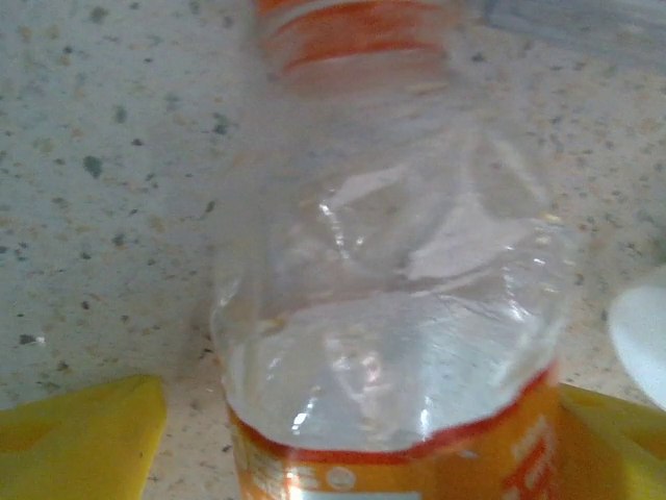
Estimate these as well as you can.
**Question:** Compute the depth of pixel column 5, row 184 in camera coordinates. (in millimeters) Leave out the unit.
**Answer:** 78

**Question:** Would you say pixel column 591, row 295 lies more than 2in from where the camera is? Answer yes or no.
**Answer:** yes

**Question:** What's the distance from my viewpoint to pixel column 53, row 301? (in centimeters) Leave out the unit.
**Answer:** 8.5

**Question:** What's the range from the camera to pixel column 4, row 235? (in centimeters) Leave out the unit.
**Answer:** 8.0

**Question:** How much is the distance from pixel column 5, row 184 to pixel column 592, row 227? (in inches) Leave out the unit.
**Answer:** 5.7

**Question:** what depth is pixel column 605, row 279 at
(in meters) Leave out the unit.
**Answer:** 0.121

